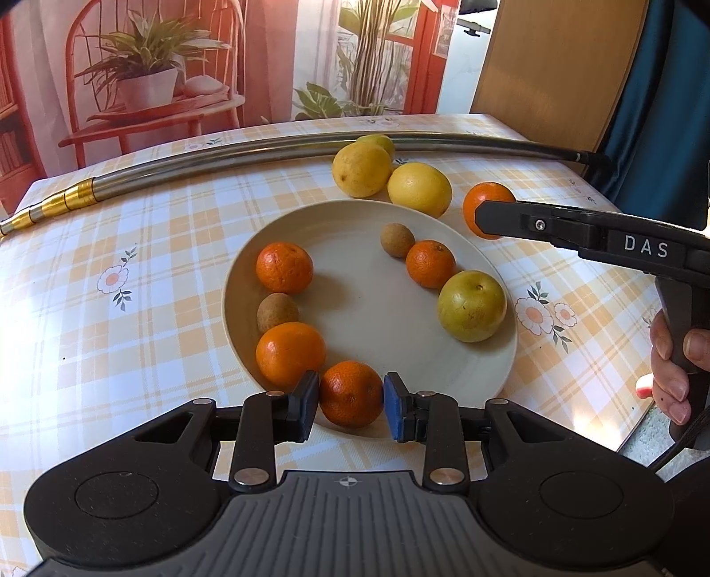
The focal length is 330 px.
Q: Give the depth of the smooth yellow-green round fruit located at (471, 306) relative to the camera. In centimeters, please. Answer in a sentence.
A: The z-distance from the camera to the smooth yellow-green round fruit located at (471, 306) is 19.2 centimeters.
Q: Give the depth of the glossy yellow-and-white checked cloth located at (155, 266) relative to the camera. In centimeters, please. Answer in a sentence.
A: The z-distance from the camera to the glossy yellow-and-white checked cloth located at (155, 266) is 23.8 centimeters.
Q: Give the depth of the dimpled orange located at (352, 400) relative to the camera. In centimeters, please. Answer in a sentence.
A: The z-distance from the camera to the dimpled orange located at (352, 400) is 13.9 centimeters.
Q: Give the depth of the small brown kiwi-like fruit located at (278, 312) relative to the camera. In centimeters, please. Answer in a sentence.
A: The z-distance from the camera to the small brown kiwi-like fruit located at (278, 312) is 19.3 centimeters.
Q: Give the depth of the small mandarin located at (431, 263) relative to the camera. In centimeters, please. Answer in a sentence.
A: The z-distance from the camera to the small mandarin located at (431, 263) is 23.0 centimeters.
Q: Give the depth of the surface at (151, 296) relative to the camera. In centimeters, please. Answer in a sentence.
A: The z-distance from the camera to the surface at (151, 296) is 22.0 centimeters.
